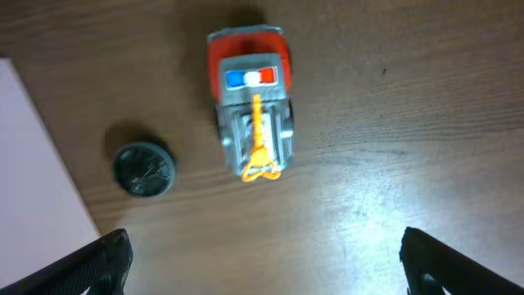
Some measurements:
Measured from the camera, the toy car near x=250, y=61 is 163 mm away.
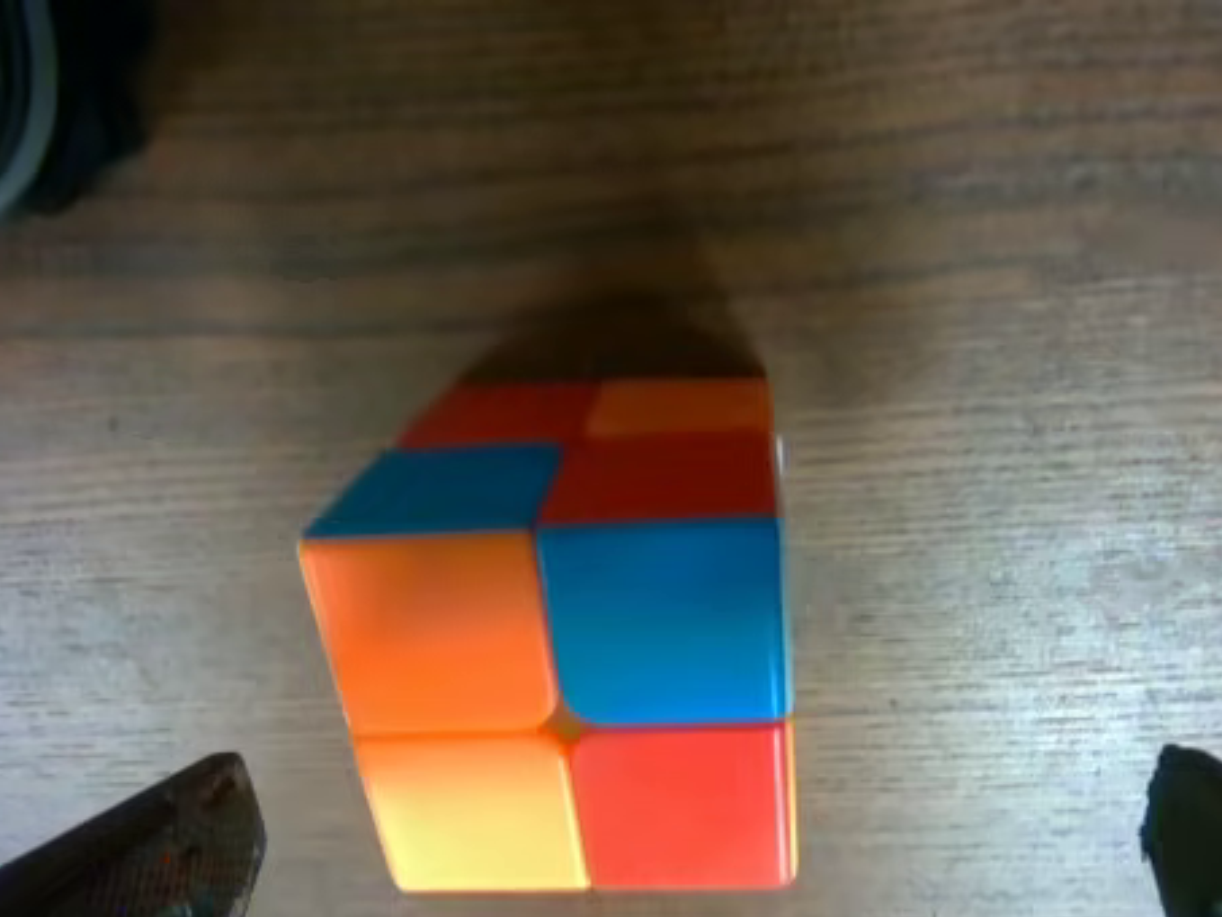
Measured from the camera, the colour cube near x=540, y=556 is 88 mm away.
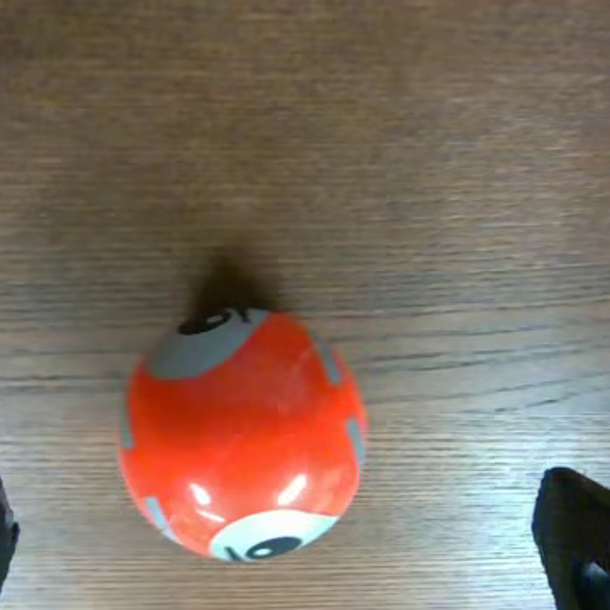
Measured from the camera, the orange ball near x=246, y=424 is 110 mm away.
